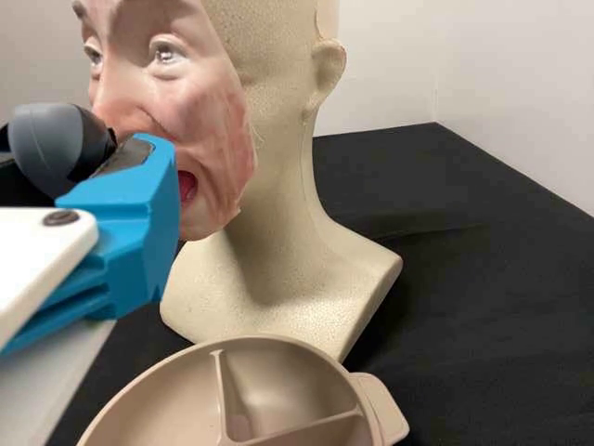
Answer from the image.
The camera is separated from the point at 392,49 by 0.875 meters.
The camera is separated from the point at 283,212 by 0.320 meters.
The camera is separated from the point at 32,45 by 0.843 meters.
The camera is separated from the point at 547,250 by 0.437 meters.
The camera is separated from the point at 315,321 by 0.326 meters.
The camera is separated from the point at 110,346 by 0.381 meters.
